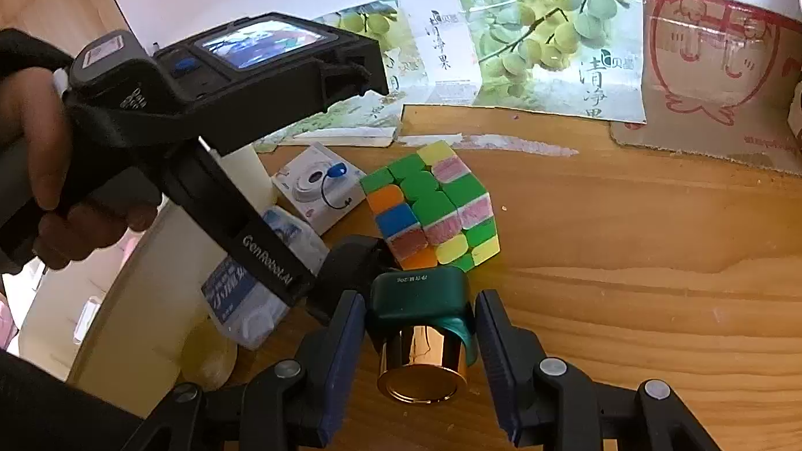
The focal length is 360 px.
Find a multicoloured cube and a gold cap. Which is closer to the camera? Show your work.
Multicoloured cube: at (433, 209), depth ≈ 16.8 cm
Gold cap: at (423, 361), depth ≈ 10.2 cm
Compare the depths: 10.2 < 16.8
Answer: gold cap
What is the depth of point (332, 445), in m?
0.15
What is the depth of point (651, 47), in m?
0.23
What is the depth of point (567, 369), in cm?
7.2
